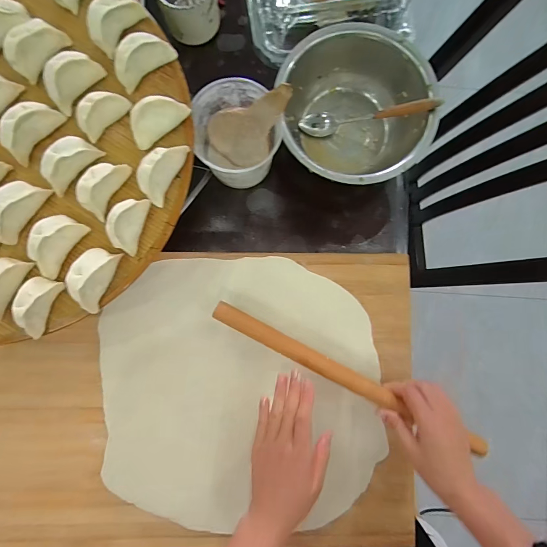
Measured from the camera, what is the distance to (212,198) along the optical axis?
19.90 inches

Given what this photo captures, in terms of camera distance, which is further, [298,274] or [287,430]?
[298,274]

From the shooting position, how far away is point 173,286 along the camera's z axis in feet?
1.55

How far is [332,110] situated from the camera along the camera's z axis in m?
0.52

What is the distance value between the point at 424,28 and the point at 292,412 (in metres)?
0.95

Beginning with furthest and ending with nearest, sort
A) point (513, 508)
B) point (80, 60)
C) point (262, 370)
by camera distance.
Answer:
1. point (513, 508)
2. point (262, 370)
3. point (80, 60)

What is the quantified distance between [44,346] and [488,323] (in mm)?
1590

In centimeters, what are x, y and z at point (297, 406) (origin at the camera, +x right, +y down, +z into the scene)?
(2.8, 15.4, 39.4)

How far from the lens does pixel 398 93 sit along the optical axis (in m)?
0.48

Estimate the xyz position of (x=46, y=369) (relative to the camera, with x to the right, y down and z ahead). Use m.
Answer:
(-0.314, 0.133, 0.467)

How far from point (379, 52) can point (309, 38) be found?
10.2 centimetres

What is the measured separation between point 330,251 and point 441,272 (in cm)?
31.6

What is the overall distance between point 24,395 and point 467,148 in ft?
2.54

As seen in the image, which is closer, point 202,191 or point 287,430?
point 287,430

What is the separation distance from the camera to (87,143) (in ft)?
1.20

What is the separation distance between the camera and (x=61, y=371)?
46.9cm

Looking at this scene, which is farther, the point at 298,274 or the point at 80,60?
the point at 298,274

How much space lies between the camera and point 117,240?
357mm

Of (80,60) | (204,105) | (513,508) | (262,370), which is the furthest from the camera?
(513,508)

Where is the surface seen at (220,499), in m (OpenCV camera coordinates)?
(-0.072, 0.309, 0.463)

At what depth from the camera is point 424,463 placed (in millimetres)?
386

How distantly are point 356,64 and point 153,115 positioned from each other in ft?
1.00

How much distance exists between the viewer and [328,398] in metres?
0.49
